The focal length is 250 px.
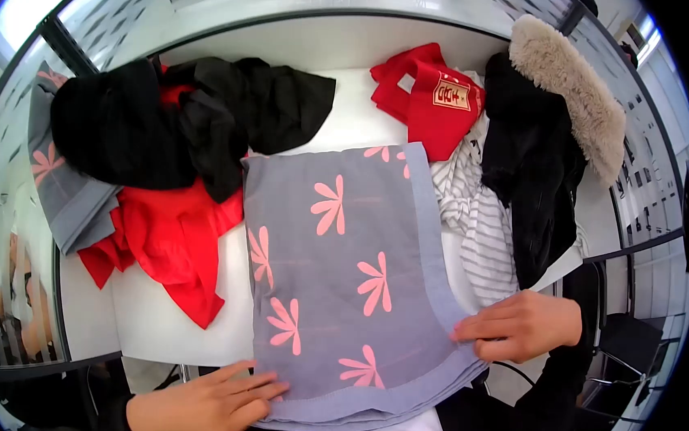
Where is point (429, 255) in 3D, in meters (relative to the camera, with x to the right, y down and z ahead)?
(0.123, 0.057, 0.345)

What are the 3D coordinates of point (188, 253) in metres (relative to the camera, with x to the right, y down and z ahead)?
(-0.220, 0.055, 0.301)

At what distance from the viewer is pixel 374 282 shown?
330 millimetres

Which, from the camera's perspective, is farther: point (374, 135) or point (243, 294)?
point (374, 135)

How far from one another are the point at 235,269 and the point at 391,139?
1.013ft

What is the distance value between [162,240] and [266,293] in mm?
174

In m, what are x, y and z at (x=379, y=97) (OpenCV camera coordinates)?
(0.066, -0.207, 0.404)

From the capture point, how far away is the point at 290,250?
0.32 metres

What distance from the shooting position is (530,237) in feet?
0.95

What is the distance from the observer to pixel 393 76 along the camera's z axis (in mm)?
394

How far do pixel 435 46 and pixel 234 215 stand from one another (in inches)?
18.56

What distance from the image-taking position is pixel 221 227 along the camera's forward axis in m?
0.32

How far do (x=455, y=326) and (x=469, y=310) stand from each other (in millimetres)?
128

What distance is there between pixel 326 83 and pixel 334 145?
132 millimetres

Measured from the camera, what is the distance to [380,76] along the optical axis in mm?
405

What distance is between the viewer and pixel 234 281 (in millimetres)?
317

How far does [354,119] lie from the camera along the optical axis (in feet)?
1.32

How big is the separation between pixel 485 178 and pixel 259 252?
36.0 cm

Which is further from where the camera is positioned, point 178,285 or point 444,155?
point 444,155

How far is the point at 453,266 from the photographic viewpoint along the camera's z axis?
35.1 cm
